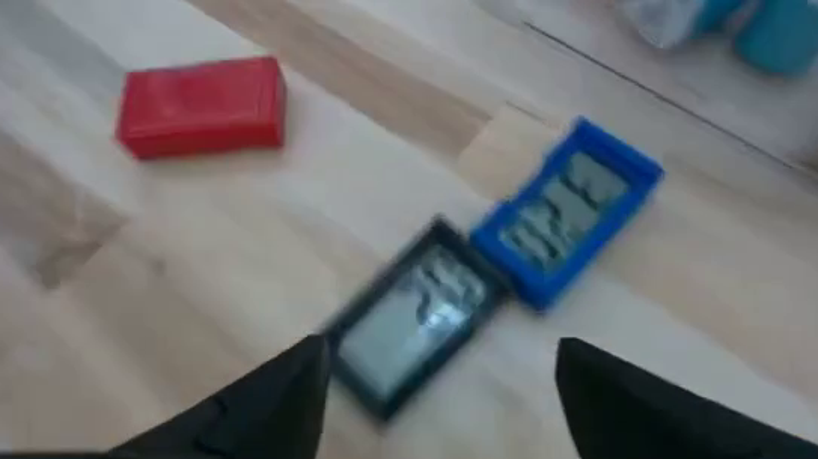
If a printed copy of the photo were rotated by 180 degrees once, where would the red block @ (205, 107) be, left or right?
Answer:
right
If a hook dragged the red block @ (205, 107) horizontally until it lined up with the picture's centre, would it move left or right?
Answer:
right
